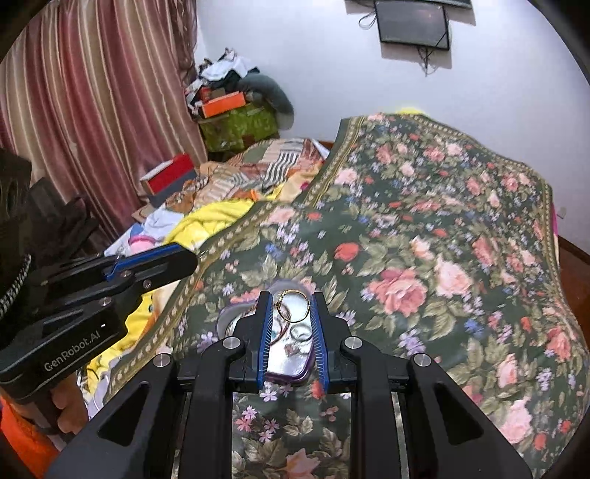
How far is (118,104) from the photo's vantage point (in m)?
1.010

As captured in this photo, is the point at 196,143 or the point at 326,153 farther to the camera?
the point at 196,143

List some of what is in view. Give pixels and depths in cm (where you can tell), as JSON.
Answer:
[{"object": "thin gold ring", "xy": [293, 304]}, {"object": "bedspread", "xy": [442, 220], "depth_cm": 30.0}, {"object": "purple-rimmed tray", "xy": [290, 374], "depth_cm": 16.0}]

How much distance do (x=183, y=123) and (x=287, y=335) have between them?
1.719m

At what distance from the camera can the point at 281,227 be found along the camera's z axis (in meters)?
0.312

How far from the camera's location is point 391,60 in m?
0.848

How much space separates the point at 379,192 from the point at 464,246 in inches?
9.42

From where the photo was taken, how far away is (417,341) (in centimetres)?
16.8

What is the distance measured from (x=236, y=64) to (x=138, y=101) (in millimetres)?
743

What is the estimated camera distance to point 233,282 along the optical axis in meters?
0.264

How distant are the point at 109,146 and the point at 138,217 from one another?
652mm

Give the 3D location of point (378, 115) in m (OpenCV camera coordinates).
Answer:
(0.266, -0.373, 0.552)

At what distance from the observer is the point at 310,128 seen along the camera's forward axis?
1.481 m

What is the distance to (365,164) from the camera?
1.598 ft

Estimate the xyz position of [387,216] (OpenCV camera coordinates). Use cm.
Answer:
(15.7, -4.2, 33.1)

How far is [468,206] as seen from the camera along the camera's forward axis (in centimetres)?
35.4

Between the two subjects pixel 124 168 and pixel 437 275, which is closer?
pixel 437 275

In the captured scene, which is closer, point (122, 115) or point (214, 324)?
point (214, 324)
